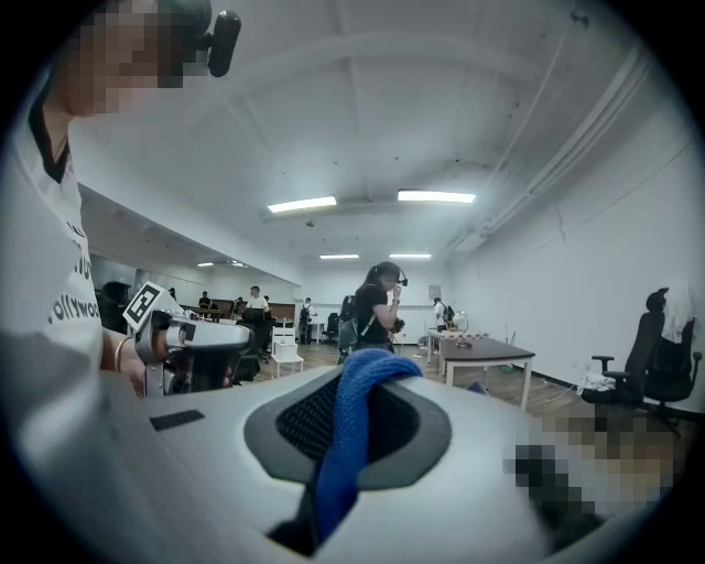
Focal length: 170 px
Q: Let me know the depth of the point at x=336, y=356.
A: 4.12m
Q: How far away from the viewer does the point at x=308, y=201 sit?
A: 2.41m
Q: Need to know the nearer one: the point at x=424, y=329 or the point at x=364, y=303.
A: the point at x=364, y=303
Q: Has the point at x=488, y=326 got more than 5m of space between it and the camera? Return a boolean.
A: false
Q: Which is farther away in this picture, the point at x=260, y=260 or the point at x=360, y=332?
A: the point at x=260, y=260
